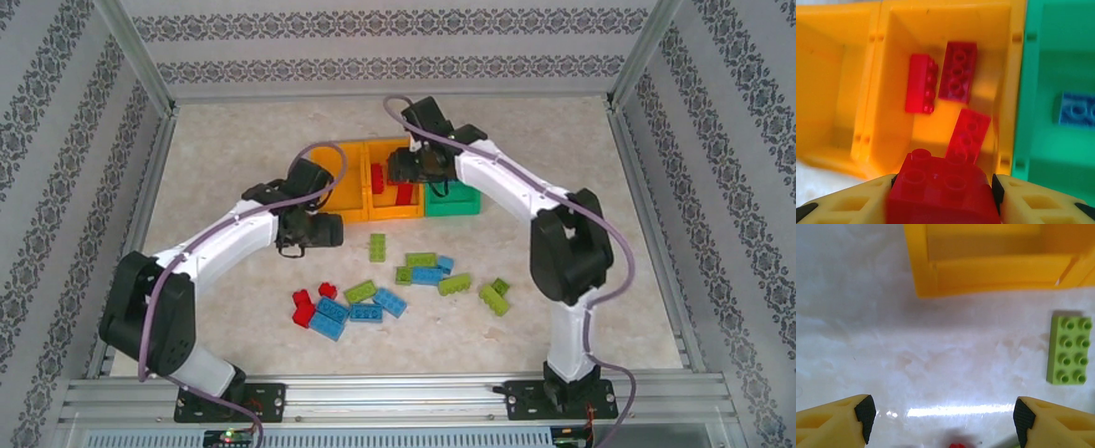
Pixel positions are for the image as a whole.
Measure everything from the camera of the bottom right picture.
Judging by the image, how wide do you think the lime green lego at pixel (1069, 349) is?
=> 3.4 cm
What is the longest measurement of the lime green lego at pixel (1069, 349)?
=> 6.3 cm
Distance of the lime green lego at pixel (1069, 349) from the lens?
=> 16.5 cm
